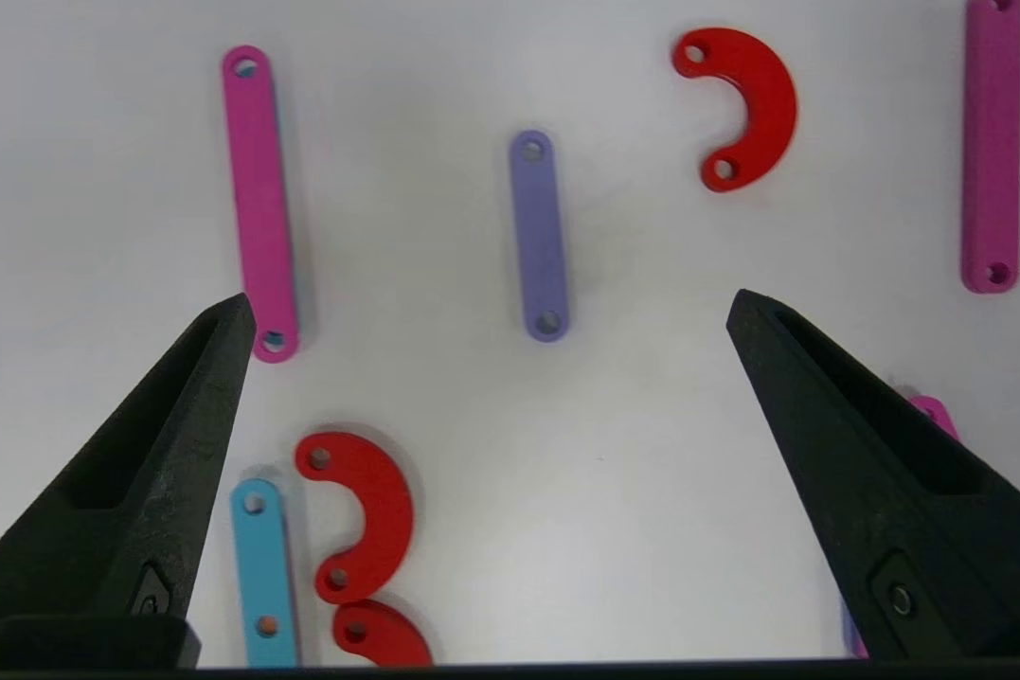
How wide is the pink strip at (264, 240) from the gripper's point of view?
2.0 cm.
In the real world, how long is the pink strip at (264, 240)?
(a) 13.1 cm
(b) 6.7 cm
a
Please tell me the depth of the purple strip at (534, 178) as seen from the camera.
(a) 76.4 cm
(b) 25.3 cm
(c) 44.0 cm
(d) 132.7 cm
b
Along the viewing direction, how far away is the pink strip at (264, 240)?
(a) 24.8 cm
(b) 17.2 cm
(c) 35.7 cm
a
